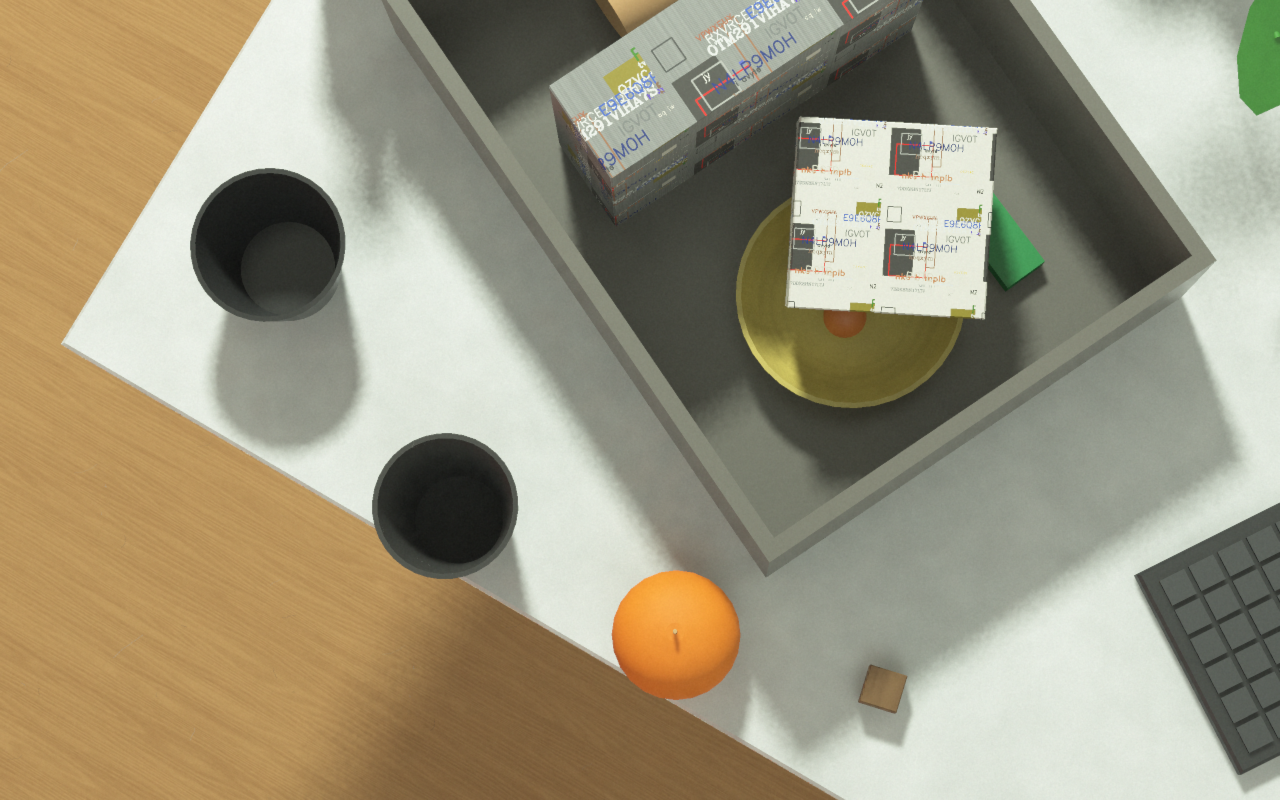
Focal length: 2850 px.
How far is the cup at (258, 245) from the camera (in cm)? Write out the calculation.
Actual size ≈ 9.1 cm
Edges: (190, 245), (345, 245)
Size in the image = 345 − 190 = 155 px
Depth = focal length × actual size / size in the image = 2850 × 9.1 / 155 = 167.3 cm
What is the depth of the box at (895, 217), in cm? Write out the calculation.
Actual size ≈ 11.1 cm
Edges: (791, 211), (990, 223)
Size in the image = √((990 − 791)² + (223 − 211)²) = 199 px
Depth = focal length × actual size / size in the image = 2850 × 11.1 / 199 = 159.0 cm
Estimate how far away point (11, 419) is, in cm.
236.0
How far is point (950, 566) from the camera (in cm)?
168.4
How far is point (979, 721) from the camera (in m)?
1.67
